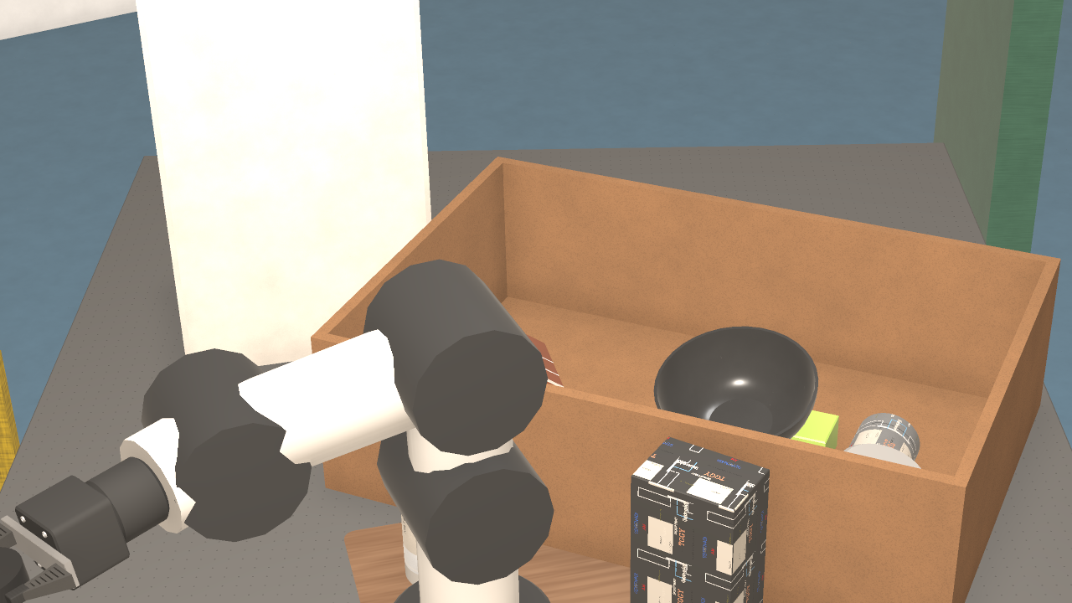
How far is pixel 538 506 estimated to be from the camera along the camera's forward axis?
144.8 centimetres

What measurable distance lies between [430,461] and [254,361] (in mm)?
577

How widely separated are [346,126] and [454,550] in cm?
56.8

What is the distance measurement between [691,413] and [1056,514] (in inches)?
13.89

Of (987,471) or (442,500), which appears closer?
(442,500)

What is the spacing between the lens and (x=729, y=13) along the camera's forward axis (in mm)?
4859

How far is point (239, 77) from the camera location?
5.897 feet

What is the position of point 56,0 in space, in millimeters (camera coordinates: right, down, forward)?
(-1255, -788, 4841)

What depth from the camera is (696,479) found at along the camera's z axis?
150.4cm

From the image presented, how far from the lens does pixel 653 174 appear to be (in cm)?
232.9

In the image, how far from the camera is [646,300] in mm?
1994

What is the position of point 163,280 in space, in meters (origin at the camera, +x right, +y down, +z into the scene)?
(-0.428, -0.024, 2.124)

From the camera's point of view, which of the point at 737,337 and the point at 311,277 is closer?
the point at 737,337

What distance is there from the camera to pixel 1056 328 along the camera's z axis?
3.48 m

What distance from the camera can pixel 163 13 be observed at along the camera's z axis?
68.83 inches

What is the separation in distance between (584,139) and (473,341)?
2.91 meters

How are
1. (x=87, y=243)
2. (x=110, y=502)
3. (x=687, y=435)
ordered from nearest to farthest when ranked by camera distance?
(x=110, y=502) < (x=687, y=435) < (x=87, y=243)

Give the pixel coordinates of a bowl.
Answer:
(740,380)
